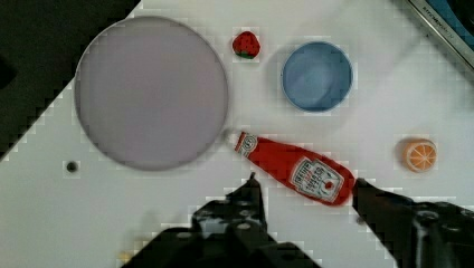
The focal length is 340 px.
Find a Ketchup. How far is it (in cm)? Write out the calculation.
Pixel: (310, 173)
Edge pixels: (281, 181), (298, 147)
Apparent size = sqrt((298 - 281)^2 + (181 - 147)^2) = 38 px
Actual size ≈ 5.8 cm
Depth = focal length * actual size / apparent size = 340 * 5.8 / 38 = 51.9 cm
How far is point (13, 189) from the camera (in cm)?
54.6
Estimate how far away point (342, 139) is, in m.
0.55
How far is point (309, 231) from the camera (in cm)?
55.6
